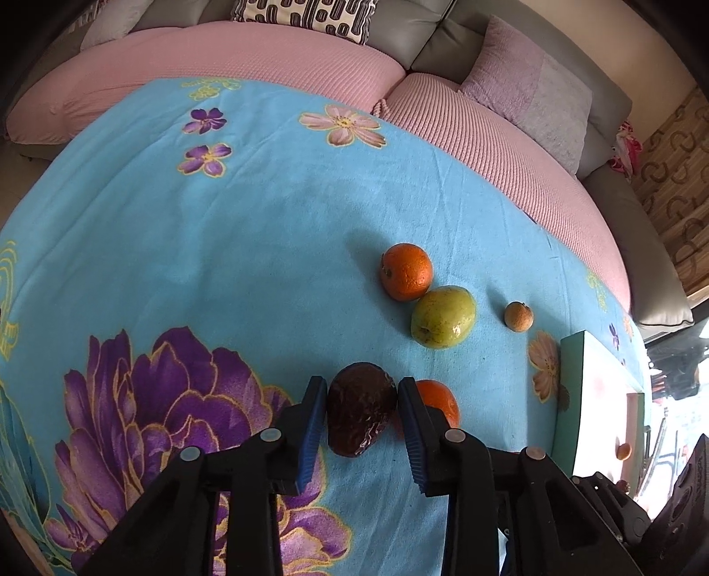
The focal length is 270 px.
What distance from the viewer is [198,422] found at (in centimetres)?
10.4

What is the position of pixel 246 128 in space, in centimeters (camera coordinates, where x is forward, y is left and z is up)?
(18.0, 9.7, 15.8)

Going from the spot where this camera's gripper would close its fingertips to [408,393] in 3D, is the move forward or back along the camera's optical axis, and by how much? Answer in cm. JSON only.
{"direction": "back", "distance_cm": 2.3}

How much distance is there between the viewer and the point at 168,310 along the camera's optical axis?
11.7 centimetres

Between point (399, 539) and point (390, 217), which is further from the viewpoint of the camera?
point (390, 217)

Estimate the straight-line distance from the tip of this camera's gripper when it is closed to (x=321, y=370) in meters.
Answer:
0.021

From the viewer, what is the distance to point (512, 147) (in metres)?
0.377

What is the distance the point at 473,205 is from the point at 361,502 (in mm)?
267

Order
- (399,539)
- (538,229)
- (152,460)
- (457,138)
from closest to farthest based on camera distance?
(152,460), (399,539), (538,229), (457,138)

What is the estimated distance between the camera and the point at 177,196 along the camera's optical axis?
0.139 m

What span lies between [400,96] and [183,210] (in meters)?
0.438

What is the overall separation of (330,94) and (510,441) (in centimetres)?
44.3

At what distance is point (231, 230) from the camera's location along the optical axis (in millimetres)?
147

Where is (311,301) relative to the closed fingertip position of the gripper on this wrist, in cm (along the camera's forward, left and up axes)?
(2.0, 2.6, 4.1)

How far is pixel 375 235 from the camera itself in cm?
18.4

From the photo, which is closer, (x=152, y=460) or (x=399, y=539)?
(x=152, y=460)

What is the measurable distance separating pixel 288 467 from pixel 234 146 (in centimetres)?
21.7

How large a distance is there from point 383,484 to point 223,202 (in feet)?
0.636

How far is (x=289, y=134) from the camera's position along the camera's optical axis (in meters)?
0.193

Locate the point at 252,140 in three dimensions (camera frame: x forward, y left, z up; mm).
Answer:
(177, 87, 140)

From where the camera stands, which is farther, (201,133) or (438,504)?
(201,133)

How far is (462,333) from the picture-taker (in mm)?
153

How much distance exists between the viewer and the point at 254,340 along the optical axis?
130 millimetres

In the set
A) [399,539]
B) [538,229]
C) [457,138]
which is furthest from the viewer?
[457,138]

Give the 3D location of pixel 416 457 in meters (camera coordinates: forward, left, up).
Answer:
(0.082, -0.019, -0.049)

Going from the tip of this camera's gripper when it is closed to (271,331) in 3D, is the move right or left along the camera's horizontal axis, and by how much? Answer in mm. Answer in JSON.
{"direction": "left", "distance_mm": 45}

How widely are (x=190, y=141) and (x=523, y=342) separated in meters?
0.327
